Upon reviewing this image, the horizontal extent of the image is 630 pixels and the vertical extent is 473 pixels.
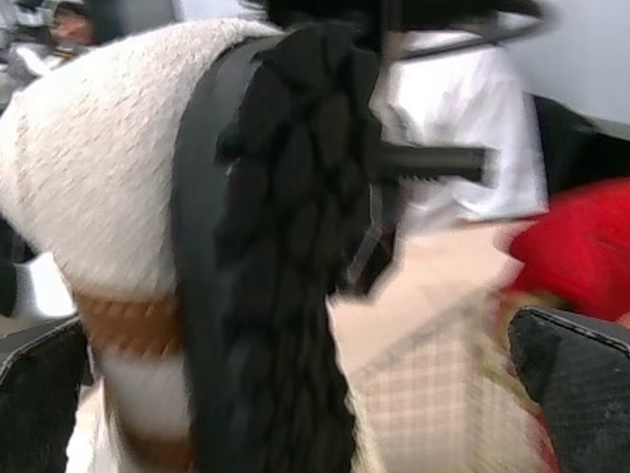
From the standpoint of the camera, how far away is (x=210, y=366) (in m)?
0.075

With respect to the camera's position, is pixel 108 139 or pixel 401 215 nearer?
pixel 108 139

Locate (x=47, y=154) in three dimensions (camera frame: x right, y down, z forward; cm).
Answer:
(-3.6, -1.1, 7.7)

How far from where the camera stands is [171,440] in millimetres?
79

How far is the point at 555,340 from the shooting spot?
94 mm

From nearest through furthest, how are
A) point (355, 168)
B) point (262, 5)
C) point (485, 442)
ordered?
point (355, 168), point (262, 5), point (485, 442)

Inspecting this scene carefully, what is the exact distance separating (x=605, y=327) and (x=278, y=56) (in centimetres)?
6.0

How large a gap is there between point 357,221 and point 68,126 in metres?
0.051

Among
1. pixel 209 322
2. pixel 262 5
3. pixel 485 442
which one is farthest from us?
pixel 485 442

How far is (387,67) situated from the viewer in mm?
212

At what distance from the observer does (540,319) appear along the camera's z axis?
98mm

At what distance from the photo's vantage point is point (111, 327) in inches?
3.02

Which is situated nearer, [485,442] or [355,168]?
[355,168]

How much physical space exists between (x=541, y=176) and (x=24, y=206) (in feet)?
2.967

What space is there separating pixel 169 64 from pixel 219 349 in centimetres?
3.9

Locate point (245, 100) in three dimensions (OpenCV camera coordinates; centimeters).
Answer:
(-0.9, -1.7, 7.6)

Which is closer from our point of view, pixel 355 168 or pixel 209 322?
pixel 209 322

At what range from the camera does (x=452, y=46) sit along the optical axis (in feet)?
0.792

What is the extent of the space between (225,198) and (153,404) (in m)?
0.031

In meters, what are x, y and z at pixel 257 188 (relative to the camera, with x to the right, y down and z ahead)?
(-0.008, -0.006, 0.076)

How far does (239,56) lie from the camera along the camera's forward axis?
0.082m

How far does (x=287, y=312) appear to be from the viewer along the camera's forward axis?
0.082 metres

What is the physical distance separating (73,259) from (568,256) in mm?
170
